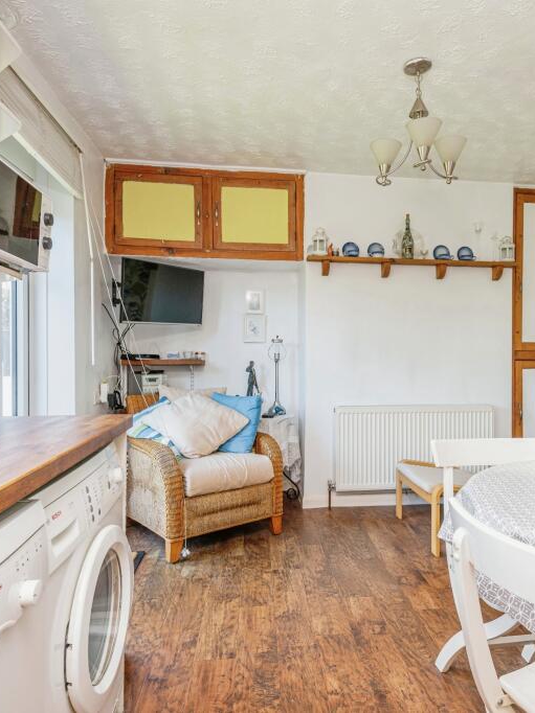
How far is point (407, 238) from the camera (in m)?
3.39
